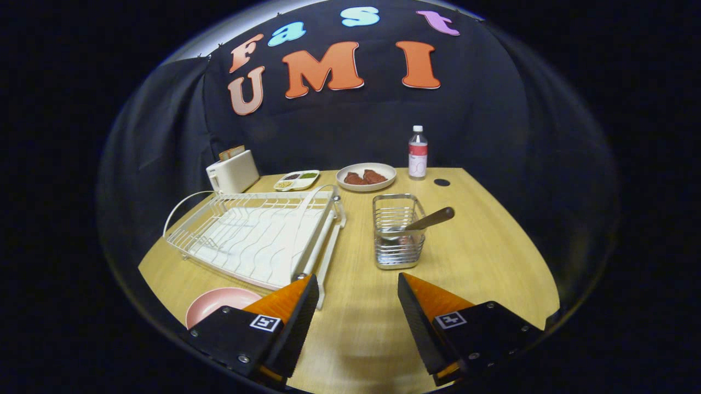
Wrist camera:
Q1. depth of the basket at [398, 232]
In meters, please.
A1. I'd say 0.22 m.

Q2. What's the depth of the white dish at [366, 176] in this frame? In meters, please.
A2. About 0.56 m.

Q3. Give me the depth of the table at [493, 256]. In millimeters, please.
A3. Close to 229 mm.

